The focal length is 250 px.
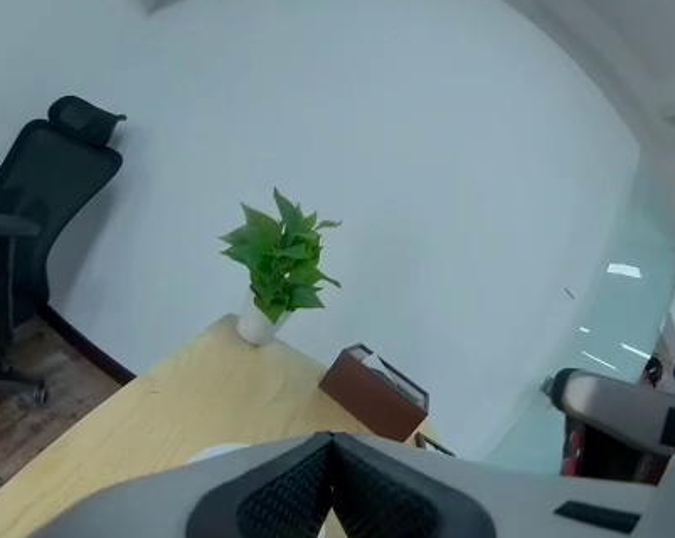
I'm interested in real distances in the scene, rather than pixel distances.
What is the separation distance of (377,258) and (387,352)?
0.36 m

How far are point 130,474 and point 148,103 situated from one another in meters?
1.28

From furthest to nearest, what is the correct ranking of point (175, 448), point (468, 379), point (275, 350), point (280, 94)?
point (468, 379)
point (280, 94)
point (275, 350)
point (175, 448)

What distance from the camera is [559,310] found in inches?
37.34

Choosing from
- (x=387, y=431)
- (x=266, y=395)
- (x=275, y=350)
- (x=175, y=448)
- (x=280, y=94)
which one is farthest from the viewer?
(x=280, y=94)

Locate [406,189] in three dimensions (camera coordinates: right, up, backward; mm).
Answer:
(247, 291, -898)

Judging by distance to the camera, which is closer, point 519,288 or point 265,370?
point 265,370

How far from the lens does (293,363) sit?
0.51m

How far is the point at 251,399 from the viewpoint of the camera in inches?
13.06

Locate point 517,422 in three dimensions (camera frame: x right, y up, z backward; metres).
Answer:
(0.884, -0.710, -0.940)

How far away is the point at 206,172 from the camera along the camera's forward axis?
0.87 m

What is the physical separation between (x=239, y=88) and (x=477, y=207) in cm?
100.5

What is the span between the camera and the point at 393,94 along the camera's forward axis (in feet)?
2.86

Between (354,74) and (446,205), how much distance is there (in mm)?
602

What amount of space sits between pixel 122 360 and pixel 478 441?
1.76 m

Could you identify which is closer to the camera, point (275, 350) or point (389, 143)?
point (275, 350)

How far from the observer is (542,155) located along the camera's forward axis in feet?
2.95

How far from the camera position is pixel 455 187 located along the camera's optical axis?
90.2cm

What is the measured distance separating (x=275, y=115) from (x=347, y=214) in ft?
1.50

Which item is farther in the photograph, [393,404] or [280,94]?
[280,94]

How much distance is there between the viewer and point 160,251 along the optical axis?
883mm

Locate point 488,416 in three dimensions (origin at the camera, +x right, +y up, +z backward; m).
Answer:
(0.725, -0.668, -0.969)

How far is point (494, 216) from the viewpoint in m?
0.91
